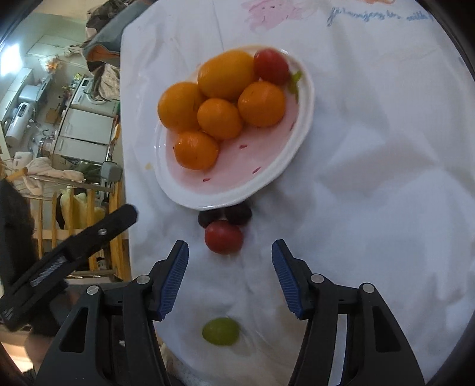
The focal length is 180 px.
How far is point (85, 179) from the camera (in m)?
1.64
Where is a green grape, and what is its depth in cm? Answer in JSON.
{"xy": [220, 331], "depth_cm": 12.8}
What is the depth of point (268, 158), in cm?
14.6
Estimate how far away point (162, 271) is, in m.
0.09
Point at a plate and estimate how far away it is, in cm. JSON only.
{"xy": [303, 98], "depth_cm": 12.1}
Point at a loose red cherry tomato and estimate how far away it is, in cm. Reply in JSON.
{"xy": [223, 237], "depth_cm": 15.2}
